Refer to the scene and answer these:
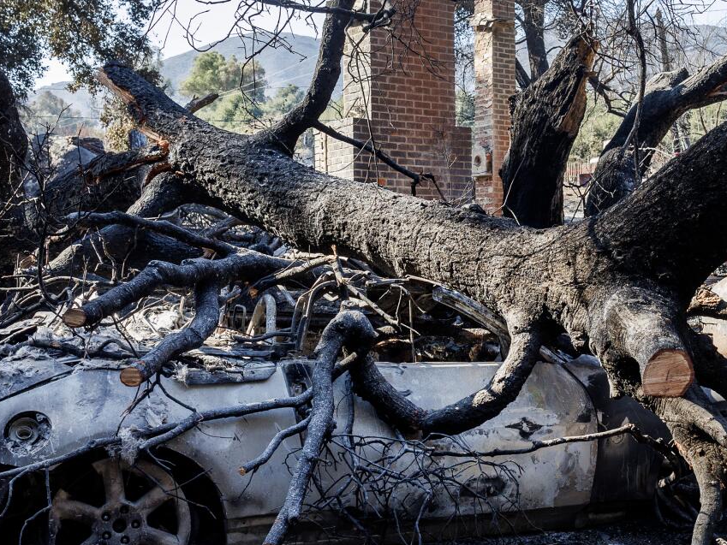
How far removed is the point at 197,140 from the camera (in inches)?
250

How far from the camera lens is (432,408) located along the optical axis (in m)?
5.08

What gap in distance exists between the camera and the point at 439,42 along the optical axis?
40.0 ft

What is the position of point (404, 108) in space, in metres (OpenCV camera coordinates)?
(0.49, -1.91, 12.11)

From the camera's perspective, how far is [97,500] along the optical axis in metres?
4.79

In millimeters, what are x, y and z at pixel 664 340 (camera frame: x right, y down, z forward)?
(986, 221, 3328)

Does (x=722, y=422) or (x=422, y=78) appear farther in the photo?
(x=422, y=78)

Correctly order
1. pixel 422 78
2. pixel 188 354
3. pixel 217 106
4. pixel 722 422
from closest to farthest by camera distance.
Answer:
pixel 722 422
pixel 188 354
pixel 422 78
pixel 217 106

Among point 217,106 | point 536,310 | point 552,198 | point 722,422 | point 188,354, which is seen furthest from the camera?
point 217,106

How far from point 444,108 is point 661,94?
600 cm

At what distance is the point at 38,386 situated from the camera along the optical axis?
465 centimetres

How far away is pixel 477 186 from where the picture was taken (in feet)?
46.5

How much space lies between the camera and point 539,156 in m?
6.26

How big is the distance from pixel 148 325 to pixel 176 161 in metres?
1.19

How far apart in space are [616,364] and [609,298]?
262 mm

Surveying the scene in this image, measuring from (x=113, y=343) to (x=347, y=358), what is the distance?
116 centimetres

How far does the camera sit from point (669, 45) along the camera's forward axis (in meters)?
6.20

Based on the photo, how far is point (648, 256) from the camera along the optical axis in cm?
378

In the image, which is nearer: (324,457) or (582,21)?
(324,457)

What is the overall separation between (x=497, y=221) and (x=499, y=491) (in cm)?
138

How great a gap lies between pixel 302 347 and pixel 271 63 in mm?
2695

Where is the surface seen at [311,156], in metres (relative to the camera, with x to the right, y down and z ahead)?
(-0.75, -1.68, 15.18)
